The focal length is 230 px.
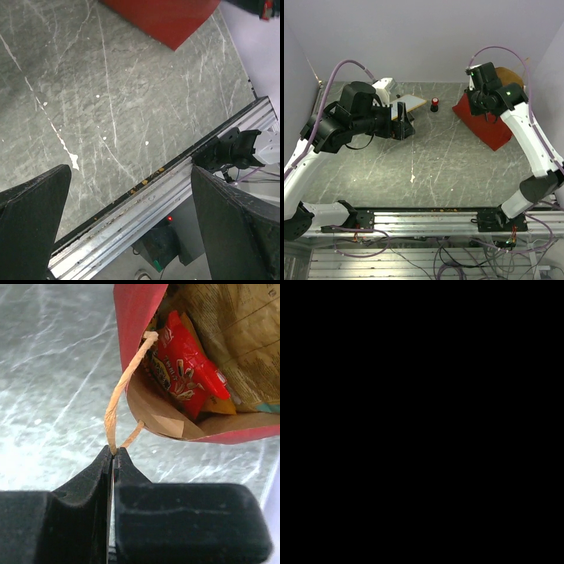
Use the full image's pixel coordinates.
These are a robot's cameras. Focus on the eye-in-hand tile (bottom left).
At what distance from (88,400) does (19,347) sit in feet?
0.48

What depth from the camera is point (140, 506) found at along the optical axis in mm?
32

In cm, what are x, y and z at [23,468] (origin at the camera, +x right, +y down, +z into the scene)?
(-21.4, 8.3, 41.5)

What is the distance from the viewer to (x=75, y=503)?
40 millimetres

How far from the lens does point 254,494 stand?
1.685ft

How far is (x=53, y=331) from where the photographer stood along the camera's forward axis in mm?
384

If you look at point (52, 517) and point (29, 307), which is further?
point (29, 307)

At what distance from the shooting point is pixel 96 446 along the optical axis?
43.2 cm

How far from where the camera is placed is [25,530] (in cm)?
2.9

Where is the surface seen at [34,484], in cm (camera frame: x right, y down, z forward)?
(-19.7, 11.3, 42.3)

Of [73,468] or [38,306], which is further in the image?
[73,468]

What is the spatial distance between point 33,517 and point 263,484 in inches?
22.44

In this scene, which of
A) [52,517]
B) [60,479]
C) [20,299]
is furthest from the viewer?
[60,479]

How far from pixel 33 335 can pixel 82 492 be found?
1.264 ft

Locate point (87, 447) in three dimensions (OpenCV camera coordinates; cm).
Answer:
(-9.8, 4.4, 42.9)

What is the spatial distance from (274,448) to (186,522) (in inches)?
21.52

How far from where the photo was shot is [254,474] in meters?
0.51

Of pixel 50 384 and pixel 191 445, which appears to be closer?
pixel 50 384

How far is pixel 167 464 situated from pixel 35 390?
0.28 m

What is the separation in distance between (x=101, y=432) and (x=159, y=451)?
12.0 cm

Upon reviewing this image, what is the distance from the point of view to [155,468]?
46.1cm

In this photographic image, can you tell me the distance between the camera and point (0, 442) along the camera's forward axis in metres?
0.40

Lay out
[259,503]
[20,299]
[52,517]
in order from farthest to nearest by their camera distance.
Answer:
[259,503] > [20,299] > [52,517]
